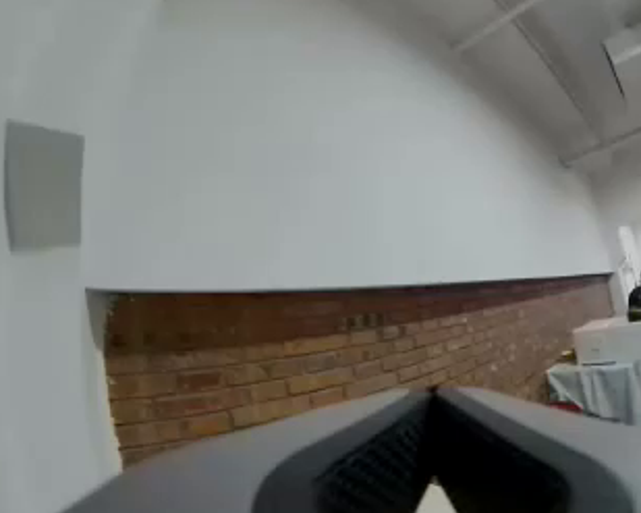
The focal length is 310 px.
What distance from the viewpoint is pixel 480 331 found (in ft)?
4.82

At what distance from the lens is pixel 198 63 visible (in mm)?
840

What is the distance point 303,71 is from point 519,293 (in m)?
1.83

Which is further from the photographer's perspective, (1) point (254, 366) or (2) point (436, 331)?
(2) point (436, 331)

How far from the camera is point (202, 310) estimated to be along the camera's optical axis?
0.88 m

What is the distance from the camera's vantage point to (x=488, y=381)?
1.41 metres

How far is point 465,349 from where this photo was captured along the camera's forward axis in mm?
1371

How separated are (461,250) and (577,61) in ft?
7.92

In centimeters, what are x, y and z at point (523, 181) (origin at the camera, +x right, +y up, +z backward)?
(147.3, 56.2, -192.3)

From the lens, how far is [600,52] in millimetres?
1661

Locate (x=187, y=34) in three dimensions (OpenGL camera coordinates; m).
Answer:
(-0.439, 0.643, -0.836)

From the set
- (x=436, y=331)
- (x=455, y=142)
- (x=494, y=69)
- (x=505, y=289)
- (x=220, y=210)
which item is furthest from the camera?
(x=494, y=69)

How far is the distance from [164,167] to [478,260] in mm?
1290

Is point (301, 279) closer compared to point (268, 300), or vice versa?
point (301, 279)

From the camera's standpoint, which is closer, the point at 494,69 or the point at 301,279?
the point at 301,279

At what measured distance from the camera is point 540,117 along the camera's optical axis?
2.52 meters

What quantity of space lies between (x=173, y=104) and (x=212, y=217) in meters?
0.32

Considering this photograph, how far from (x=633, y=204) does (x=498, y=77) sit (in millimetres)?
3413

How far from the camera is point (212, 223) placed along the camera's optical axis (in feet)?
2.60

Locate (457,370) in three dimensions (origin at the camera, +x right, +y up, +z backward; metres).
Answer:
(0.606, -0.546, -1.307)

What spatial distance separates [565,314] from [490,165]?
166.6cm

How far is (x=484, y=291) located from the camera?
1.56 metres

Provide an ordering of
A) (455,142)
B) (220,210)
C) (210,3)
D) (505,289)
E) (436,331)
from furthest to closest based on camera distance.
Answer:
(505,289) → (455,142) → (436,331) → (210,3) → (220,210)
